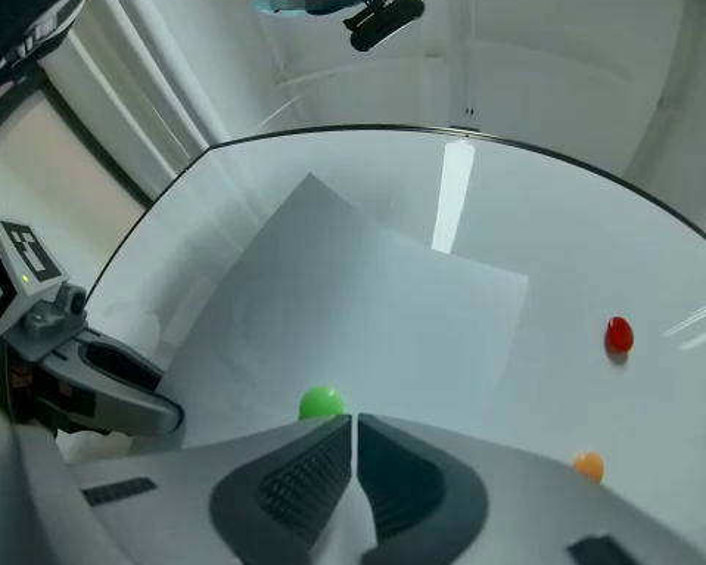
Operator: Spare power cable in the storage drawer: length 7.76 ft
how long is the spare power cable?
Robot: 7.76 ft
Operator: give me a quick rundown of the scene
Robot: Wrist-view shot of a shiny white table with a large pale sheet on it and a few small colorful rounded objects, one green, one red and one orange. The camera's own gripper fingers are at the bottom, and another gripper with a patterned marker is at the left. Pale curtain-like folds and a light-colored background are behind the table.
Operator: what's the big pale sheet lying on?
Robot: It's lying on a glossy white tabletop with a dark edge.
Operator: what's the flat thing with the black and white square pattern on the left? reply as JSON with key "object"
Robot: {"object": "fiducial marker"}
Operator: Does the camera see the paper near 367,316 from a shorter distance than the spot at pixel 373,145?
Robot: Yes.
